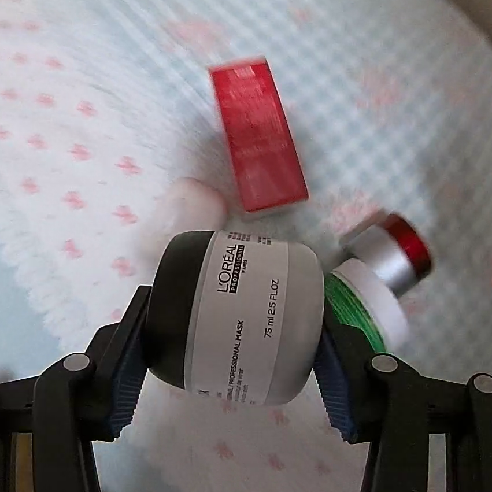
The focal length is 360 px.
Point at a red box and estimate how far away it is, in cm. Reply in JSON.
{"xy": [265, 158], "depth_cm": 22.6}
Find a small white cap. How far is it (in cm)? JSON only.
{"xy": [374, 294], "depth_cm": 18.7}
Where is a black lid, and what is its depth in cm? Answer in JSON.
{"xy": [171, 302], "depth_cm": 9.3}
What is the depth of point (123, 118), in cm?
26.5
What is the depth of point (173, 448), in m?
0.217
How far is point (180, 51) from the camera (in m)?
0.278
